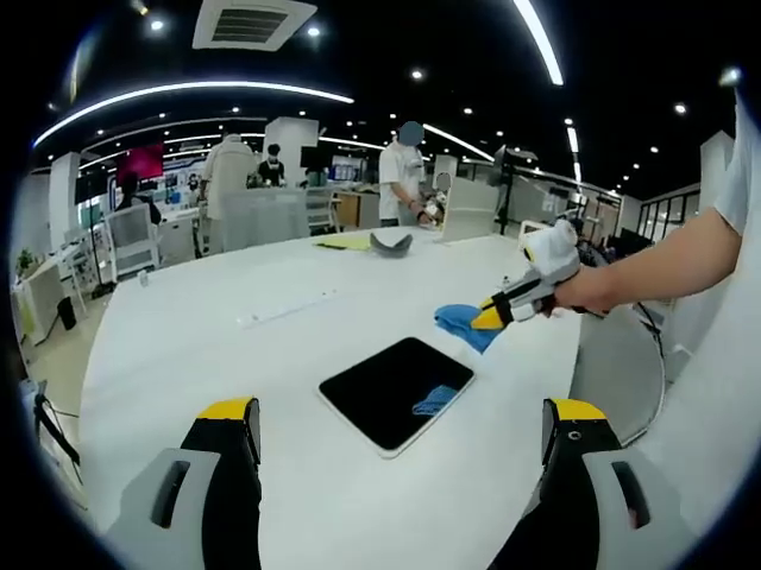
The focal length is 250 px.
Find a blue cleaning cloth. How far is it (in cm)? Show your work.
Position in the image: (453, 317)
Endpoints: (458, 336), (476, 308)
Span in the image = sqrt((476 - 458)^2 + (336 - 308)^2) = 33 px
Actual span ≈ 5.0 cm
Depth = focal length * actual span / span in the image = 250 * 5.0 / 33 = 37.9 cm
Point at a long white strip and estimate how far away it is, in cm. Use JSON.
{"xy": [304, 92], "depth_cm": 322.5}
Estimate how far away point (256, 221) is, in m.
1.013
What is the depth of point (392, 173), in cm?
164.8
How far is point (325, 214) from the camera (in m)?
3.142
